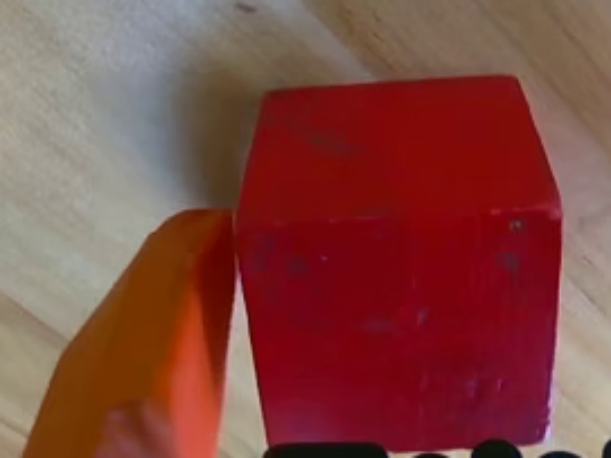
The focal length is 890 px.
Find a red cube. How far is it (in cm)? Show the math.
Location: (400, 238)
Endpoints: (241, 276), (561, 256)
Apparent size = √((561 − 241)² + (276 − 256)²) = 321 px
Real size ≈ 3.9 cm
Depth = focal length × real size ÷ apparent size = 890 × 3.9 ÷ 321 = 10.8 cm
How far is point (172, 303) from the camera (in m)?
0.111
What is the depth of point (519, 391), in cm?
11.9
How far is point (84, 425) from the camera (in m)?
0.094
